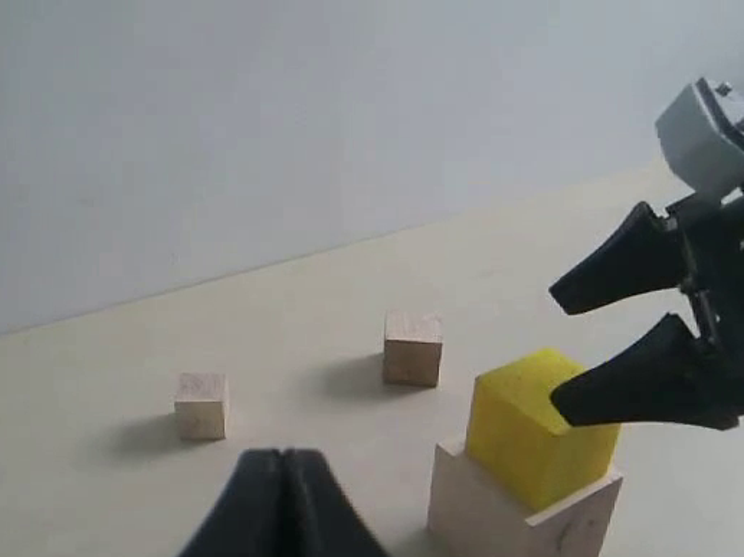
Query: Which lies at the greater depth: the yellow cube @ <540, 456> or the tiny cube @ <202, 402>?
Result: tiny cube
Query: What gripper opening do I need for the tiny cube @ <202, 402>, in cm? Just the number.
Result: 4.3
